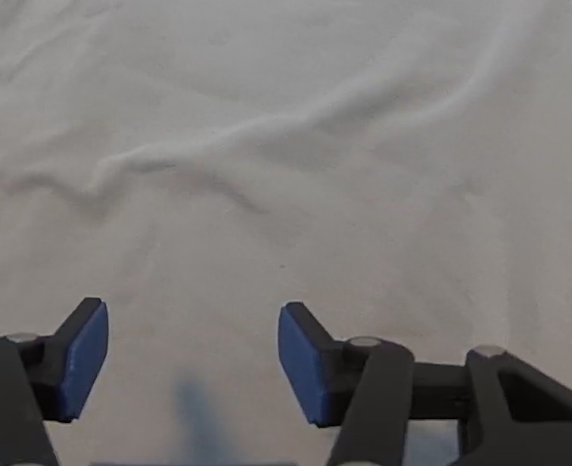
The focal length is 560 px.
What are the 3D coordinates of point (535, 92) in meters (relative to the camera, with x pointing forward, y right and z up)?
(0.228, 0.112, 0.058)

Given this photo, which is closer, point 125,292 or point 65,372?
point 65,372

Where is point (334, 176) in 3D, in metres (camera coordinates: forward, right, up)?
(0.232, 0.020, 0.023)

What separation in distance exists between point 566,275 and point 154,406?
173 mm

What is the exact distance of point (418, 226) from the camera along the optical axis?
0.724ft

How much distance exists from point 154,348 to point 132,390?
2.0 centimetres

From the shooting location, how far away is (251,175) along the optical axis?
9.35 inches

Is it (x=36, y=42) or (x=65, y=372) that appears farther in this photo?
(x=36, y=42)

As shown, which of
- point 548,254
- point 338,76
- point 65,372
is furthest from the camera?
point 338,76

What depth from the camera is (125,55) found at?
0.263 meters

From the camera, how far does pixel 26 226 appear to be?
9.82 inches

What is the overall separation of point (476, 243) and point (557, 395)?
142 millimetres

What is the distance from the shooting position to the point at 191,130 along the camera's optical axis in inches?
9.75

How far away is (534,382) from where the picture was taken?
0.274 feet

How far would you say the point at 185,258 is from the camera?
234mm

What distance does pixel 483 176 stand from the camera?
0.222m

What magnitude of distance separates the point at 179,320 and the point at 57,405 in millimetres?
142

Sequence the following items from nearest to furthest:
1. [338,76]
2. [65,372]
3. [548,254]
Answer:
1. [65,372]
2. [548,254]
3. [338,76]

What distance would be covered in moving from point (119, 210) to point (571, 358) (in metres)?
0.202

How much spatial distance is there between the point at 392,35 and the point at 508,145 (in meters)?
0.072

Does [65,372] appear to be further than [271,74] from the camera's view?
No

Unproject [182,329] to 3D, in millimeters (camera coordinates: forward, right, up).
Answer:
(227, -41, -40)

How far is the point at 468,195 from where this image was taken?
22.1 cm
